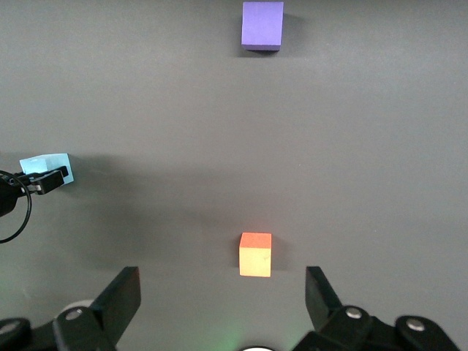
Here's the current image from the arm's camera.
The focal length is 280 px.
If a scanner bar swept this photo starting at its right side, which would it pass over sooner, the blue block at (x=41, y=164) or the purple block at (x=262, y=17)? the purple block
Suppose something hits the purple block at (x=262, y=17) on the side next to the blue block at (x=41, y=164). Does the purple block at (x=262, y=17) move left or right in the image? right
